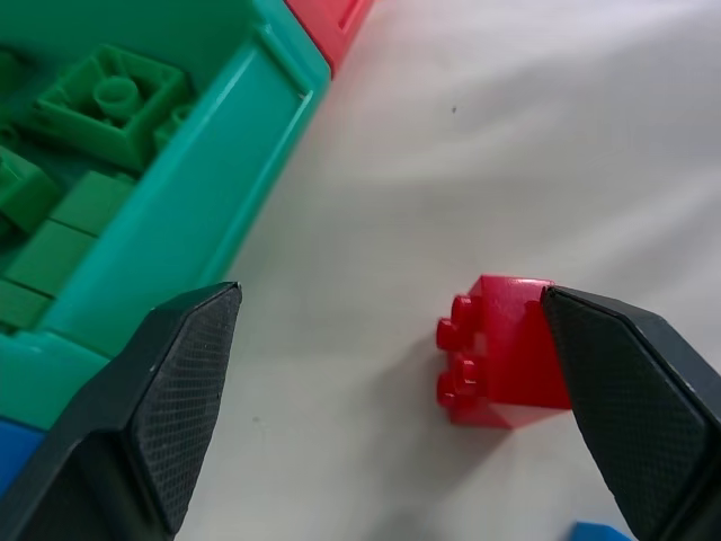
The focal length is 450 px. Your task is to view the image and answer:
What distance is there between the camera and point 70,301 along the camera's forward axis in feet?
0.289

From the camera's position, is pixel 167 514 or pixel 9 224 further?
pixel 9 224

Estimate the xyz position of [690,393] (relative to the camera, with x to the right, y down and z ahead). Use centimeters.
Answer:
(4.5, 1.7, 6.0)

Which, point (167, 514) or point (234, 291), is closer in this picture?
point (167, 514)

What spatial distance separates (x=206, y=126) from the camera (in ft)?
0.366

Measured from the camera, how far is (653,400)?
0.065m

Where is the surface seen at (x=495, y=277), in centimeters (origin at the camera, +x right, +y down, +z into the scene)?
(3.3, 0.1, 10.8)

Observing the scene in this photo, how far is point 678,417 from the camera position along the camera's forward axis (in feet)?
0.200

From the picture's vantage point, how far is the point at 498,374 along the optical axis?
0.097 meters

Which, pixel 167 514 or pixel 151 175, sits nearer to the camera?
pixel 167 514

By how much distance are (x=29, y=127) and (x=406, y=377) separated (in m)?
0.154

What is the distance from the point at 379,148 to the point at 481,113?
0.148 feet

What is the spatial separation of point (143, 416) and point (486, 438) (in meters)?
0.090

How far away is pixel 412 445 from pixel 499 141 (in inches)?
4.55

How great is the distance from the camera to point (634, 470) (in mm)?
68

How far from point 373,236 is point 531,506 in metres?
0.089

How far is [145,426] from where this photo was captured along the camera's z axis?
0.194ft

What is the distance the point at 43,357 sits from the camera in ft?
0.279

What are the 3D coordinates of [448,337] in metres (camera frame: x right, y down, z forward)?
(0.023, 0.017, 0.116)

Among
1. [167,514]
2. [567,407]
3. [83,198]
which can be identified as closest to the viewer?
[167,514]

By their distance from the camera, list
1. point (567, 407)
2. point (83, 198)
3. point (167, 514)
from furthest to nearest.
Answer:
1. point (83, 198)
2. point (567, 407)
3. point (167, 514)

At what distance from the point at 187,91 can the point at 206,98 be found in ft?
0.162

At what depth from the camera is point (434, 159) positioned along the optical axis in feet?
0.539
